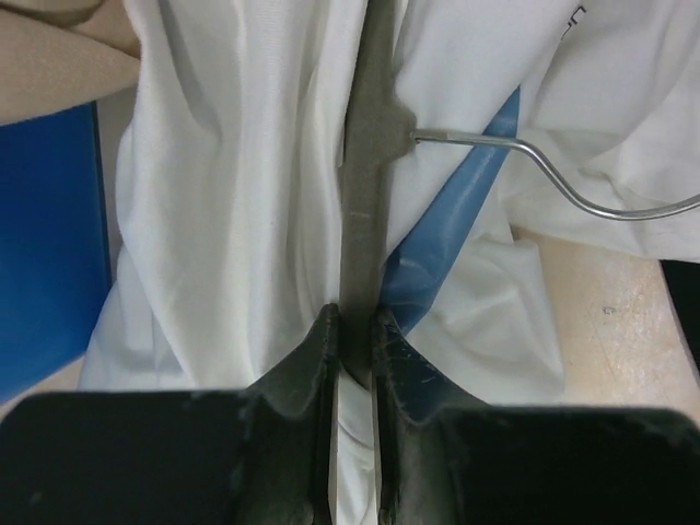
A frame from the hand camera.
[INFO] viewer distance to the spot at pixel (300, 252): 5 inches
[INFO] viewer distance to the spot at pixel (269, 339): 5 inches
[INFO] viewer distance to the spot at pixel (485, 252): 6 inches
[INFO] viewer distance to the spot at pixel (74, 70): 4 inches
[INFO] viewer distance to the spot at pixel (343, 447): 6 inches
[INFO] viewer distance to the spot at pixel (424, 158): 5 inches
